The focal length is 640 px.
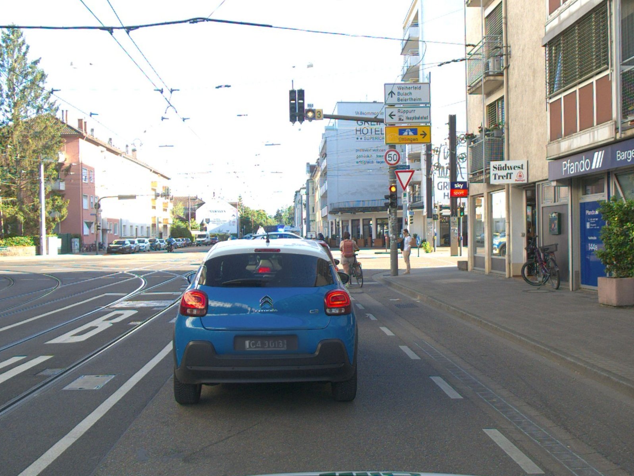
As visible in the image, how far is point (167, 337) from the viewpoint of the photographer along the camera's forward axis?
388 inches

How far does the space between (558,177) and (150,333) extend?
949 centimetres

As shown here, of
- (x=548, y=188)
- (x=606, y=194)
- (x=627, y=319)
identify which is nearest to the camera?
(x=627, y=319)

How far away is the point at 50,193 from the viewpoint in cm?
6921

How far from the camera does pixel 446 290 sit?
16.1m

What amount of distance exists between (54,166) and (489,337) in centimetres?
5743

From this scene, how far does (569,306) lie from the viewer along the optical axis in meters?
11.7

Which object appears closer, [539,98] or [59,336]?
[59,336]

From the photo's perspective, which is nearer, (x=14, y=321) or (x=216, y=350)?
(x=216, y=350)

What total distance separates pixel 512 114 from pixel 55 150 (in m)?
50.3

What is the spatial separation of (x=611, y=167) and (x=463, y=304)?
3.79 m

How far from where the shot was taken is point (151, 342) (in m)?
9.39

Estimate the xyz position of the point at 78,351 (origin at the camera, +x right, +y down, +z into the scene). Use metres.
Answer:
(-3.23, 1.46, 8.79)

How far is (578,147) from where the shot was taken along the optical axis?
1315 cm

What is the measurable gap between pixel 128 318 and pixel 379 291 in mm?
8115

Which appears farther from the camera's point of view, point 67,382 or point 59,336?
point 59,336

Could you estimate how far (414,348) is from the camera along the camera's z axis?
29.3 ft

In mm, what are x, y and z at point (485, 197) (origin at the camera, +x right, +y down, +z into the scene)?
(5628, -1273, 21182)

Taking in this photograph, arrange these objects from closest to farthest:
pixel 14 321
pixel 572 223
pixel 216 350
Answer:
pixel 216 350 < pixel 14 321 < pixel 572 223

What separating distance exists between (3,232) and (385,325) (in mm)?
57813

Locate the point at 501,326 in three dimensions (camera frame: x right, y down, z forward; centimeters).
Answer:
(289, 132, 995)

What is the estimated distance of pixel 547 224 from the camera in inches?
650

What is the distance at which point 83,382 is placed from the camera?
6947 mm
